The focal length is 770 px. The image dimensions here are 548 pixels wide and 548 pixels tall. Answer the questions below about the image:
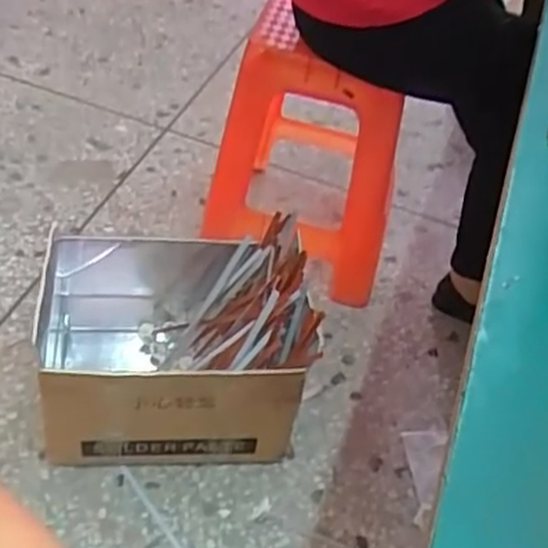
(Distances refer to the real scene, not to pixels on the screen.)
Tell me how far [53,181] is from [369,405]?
0.762 m

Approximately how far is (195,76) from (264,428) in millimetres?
1078

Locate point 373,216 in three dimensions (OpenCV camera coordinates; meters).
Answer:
(0.176, -0.103, 1.358)

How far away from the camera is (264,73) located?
3.945ft

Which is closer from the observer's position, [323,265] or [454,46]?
[454,46]

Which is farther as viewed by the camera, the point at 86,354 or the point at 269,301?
the point at 86,354

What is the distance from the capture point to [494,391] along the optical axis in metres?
0.436

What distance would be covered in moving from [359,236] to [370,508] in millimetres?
472

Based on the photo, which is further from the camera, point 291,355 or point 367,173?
point 367,173

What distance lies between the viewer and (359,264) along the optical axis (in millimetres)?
1414

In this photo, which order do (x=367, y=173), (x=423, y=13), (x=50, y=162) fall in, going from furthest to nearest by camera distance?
(x=50, y=162) > (x=367, y=173) > (x=423, y=13)

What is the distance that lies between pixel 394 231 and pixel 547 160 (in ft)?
3.347

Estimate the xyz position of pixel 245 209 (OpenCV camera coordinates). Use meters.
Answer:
(-0.053, -0.119, 1.408)

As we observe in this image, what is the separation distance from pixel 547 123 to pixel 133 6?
1.597 metres

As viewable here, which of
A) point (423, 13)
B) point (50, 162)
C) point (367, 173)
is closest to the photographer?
point (423, 13)

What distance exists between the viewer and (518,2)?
107.6 centimetres

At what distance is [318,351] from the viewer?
1047 millimetres

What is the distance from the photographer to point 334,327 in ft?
4.640

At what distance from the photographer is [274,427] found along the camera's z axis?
112.0cm

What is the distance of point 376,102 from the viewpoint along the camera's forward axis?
119.9 cm

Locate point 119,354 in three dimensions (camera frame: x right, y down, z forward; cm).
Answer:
(-26.2, 13.6, 131.4)

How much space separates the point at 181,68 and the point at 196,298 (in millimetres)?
876

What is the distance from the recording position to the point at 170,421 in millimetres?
1094
